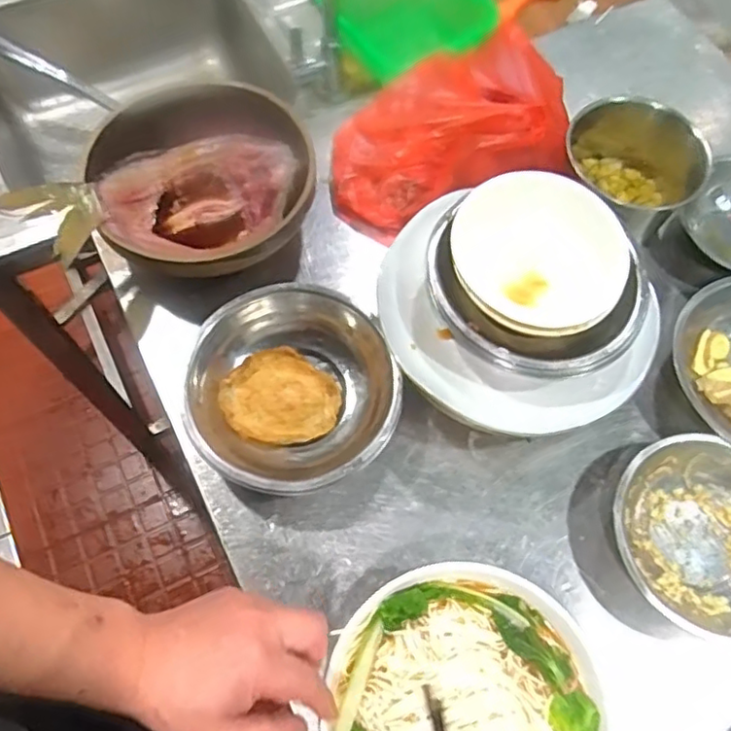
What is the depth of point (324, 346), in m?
0.531
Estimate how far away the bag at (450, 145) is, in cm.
65.3
